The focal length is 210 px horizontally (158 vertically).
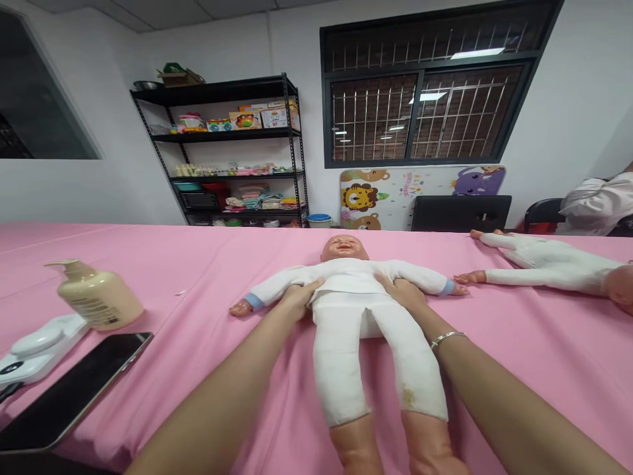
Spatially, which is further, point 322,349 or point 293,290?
point 293,290

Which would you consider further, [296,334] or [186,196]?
[186,196]

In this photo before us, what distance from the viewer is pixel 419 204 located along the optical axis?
2.347 metres

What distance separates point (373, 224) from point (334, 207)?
0.527 metres

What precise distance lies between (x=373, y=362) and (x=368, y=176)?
221.3 cm

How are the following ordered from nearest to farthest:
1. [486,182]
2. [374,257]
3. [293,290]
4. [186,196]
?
[293,290] → [374,257] → [486,182] → [186,196]

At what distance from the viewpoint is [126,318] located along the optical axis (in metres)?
0.400

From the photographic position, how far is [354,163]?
2149mm

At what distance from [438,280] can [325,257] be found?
0.790 ft

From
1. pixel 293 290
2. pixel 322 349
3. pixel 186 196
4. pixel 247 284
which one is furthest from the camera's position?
pixel 186 196

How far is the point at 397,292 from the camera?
381 mm

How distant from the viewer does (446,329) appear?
0.976ft

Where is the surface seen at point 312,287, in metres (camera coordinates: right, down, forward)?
(-0.007, 0.124, 0.396)

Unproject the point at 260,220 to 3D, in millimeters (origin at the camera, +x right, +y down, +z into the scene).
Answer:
(-649, -267, 2445)

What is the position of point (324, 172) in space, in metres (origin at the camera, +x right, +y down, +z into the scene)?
(0.087, -0.902, 2.189)

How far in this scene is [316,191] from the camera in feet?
7.548

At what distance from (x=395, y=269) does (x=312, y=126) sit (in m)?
2.200

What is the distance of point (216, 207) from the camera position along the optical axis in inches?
98.01

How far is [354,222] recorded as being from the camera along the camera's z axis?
2376 millimetres

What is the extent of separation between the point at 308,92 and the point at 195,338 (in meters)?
2.493

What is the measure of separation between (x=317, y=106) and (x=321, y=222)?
142.2 centimetres

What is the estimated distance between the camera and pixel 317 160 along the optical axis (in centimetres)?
215.8
